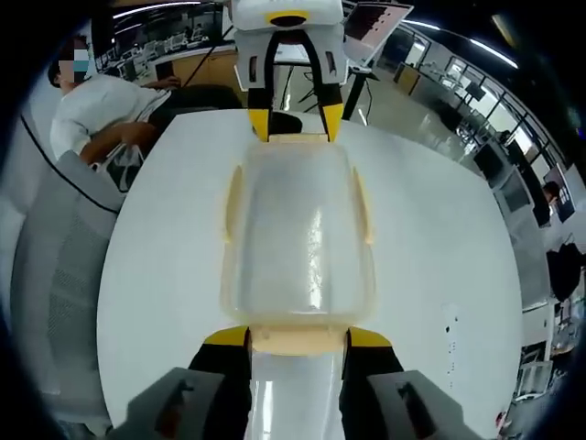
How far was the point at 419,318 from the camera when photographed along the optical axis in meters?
0.235

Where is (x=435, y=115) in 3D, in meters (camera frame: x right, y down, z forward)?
(3.212, -2.719, 2.881)

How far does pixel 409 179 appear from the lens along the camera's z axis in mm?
365

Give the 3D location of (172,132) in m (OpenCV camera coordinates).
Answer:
(-0.281, -0.234, 0.333)

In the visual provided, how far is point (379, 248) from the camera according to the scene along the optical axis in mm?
276

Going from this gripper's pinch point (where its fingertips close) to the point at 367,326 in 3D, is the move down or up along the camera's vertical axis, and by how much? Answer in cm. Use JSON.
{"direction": "down", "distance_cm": 6.8}

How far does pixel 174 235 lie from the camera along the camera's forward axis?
239mm

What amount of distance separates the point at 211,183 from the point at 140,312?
225 millimetres

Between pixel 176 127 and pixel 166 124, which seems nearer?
pixel 176 127

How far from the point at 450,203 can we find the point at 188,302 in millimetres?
572

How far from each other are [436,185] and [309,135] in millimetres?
393

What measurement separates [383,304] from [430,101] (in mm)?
4990

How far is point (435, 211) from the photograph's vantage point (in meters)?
0.338

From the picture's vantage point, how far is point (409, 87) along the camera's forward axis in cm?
277.2

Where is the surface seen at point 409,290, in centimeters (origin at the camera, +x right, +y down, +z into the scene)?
(17.9, 8.7, 25.4)

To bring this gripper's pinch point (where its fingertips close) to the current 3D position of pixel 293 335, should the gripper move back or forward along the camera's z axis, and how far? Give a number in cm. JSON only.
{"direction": "back", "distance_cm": 1.9}

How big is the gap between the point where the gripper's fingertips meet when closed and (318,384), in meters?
0.143

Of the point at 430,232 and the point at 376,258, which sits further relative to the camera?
the point at 430,232

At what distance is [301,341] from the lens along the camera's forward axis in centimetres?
10.8

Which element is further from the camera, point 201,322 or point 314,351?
point 201,322

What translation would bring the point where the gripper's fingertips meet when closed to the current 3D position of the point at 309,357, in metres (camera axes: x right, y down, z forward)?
(0.006, 0.093, 0.071)

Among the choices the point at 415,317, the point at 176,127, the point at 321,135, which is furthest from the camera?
the point at 176,127

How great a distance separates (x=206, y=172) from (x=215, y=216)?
9.3 centimetres

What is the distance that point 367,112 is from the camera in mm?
2024

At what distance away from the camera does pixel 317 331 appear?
0.359ft

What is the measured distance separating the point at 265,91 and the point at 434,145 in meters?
3.092

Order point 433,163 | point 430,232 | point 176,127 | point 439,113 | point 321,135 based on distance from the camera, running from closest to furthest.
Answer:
point 321,135 < point 430,232 < point 176,127 < point 433,163 < point 439,113
